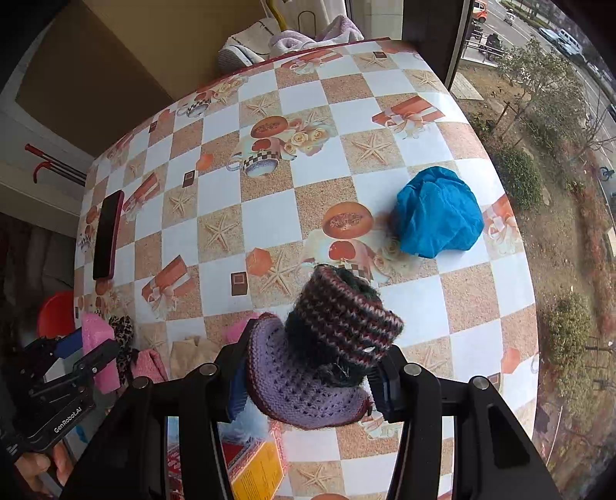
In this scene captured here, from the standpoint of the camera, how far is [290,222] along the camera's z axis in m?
0.255

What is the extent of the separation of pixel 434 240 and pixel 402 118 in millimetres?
186

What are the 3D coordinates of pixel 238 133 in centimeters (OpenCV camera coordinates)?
(-10.3, -18.5, 29.3)

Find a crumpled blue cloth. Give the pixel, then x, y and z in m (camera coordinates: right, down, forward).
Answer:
(439, 213), at (0.106, -0.040, 0.172)

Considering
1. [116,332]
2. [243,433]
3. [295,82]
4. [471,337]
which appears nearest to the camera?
[243,433]

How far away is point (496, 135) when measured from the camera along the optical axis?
2.806 ft

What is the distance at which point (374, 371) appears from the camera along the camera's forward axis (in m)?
0.084

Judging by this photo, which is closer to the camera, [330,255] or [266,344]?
[266,344]

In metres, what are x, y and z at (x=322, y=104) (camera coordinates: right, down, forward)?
(0.017, -0.220, 0.277)

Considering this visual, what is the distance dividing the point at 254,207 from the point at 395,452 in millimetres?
327

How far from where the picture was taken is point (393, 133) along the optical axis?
0.252 metres

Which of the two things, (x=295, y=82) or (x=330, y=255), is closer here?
(x=330, y=255)

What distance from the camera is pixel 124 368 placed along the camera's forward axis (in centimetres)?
21.1

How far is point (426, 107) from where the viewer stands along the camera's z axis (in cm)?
24.9

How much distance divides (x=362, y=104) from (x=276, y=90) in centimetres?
13.7

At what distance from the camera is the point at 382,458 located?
190mm

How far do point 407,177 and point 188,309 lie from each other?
30.2 cm

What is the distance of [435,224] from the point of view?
17.6 centimetres
